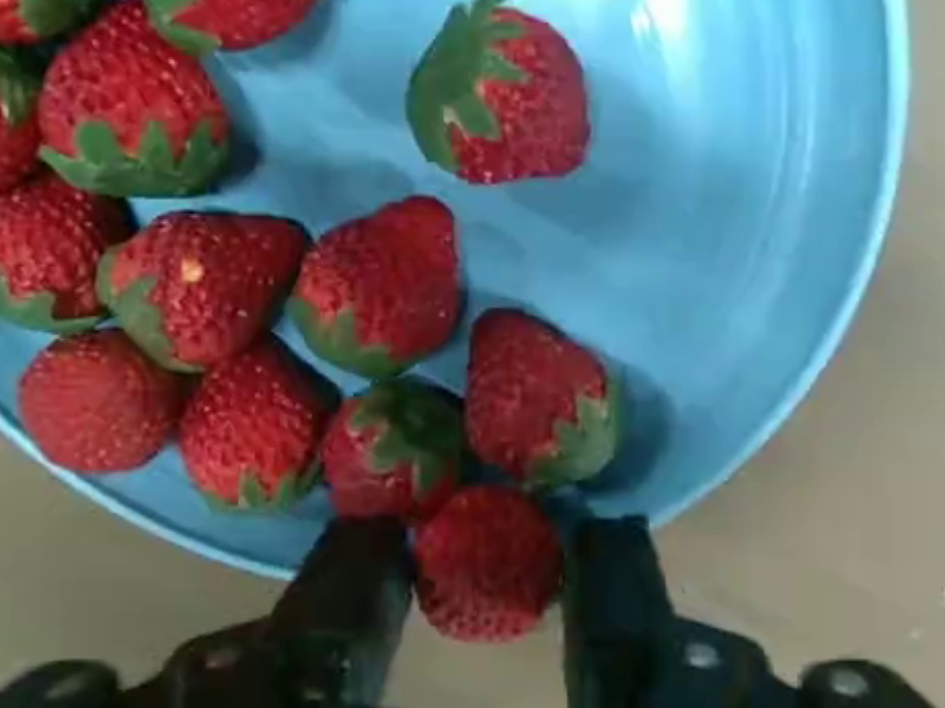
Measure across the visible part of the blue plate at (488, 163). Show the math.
Actual span ~ 12.5 cm
Endpoints: (253, 163), (898, 163)
Apparent span = 898 - 253 = 645 px
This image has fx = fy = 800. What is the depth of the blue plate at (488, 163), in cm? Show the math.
Distance from the camera = focal length * actual span / apparent span = 800 * 12.5 / 645 = 15.5 cm
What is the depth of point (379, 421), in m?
0.165
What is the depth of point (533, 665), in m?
0.221
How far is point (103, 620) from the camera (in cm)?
22.4
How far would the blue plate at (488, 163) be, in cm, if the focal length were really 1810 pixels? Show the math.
Distance from the camera = focal length * actual span / apparent span = 1810 * 12.5 / 645 = 35.1 cm
